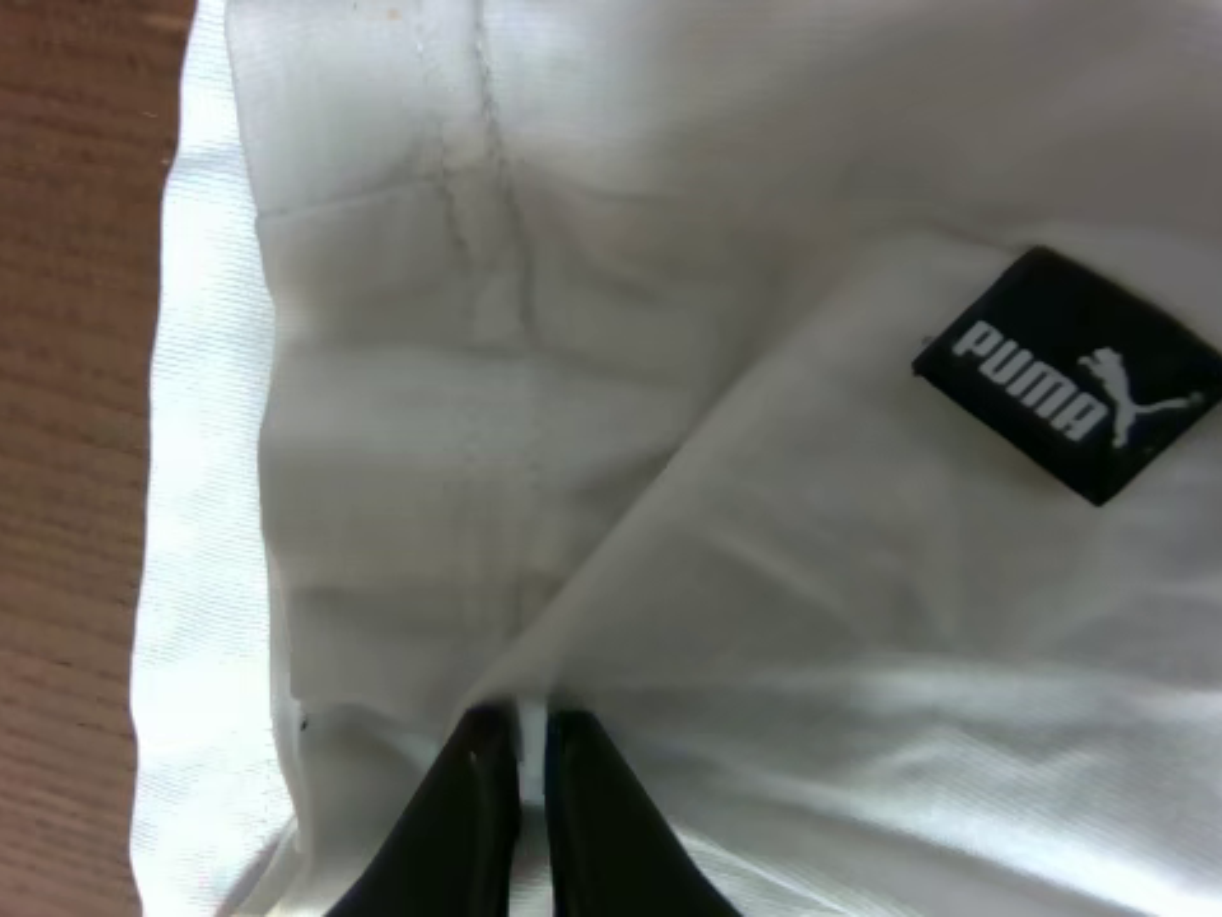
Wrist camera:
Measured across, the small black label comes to 2.3 centimeters.
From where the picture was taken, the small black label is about 7.9 centimeters away.
